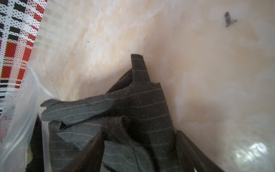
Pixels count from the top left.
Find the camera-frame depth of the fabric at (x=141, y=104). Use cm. Close to 9.0 centimeters.
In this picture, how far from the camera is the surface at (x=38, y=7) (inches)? Somewhere near 12.8 inches.
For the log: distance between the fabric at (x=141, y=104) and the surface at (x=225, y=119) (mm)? Close to 78 millimeters.
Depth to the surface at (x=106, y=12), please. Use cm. 17.2 centimeters or so.
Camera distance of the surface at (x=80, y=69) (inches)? Close to 8.2 inches.
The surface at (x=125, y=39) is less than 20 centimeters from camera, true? yes
